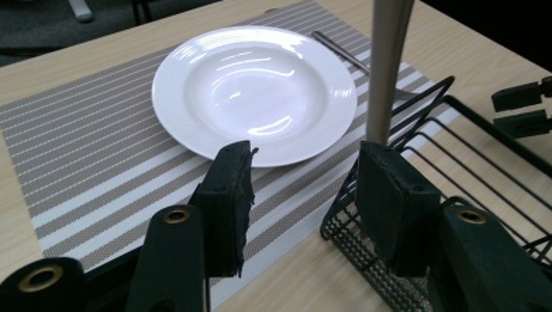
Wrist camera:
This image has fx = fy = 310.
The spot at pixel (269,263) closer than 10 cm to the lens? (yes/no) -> no
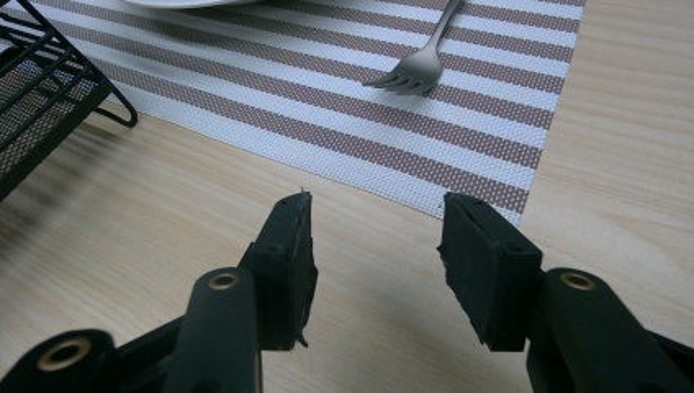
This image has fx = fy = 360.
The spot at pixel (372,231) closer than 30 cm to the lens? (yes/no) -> yes
